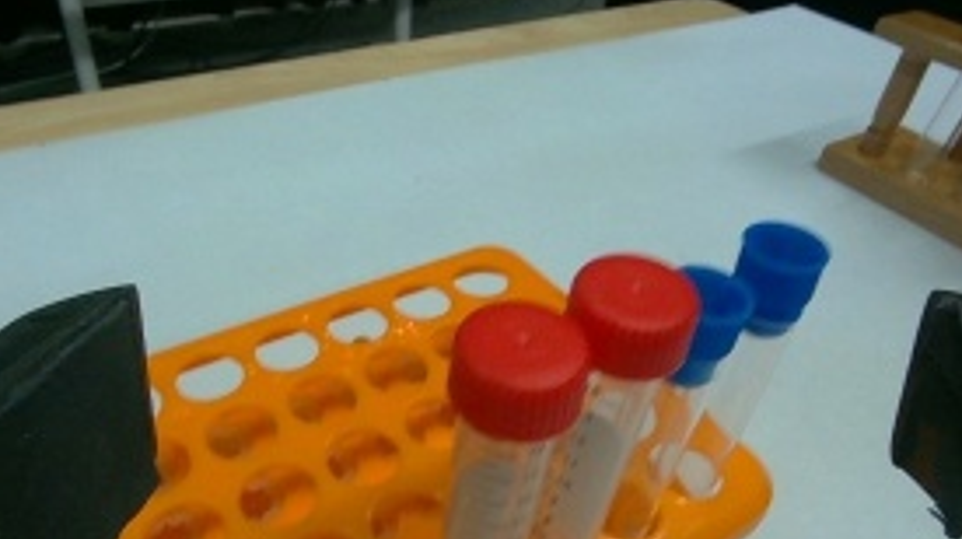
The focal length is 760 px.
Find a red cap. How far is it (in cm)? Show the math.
Location: (519, 351)
Edges: (506, 439), (530, 305)
Size in the image = sqrt((530 - 506)**2 + (439 - 305)**2) = 136 px
Actual size ~ 2.1 cm
Depth = focal length * actual size / size in the image = 760 * 2.1 / 136 = 11.7 cm
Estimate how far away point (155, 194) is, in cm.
35.9
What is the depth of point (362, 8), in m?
2.32
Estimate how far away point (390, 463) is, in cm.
19.2
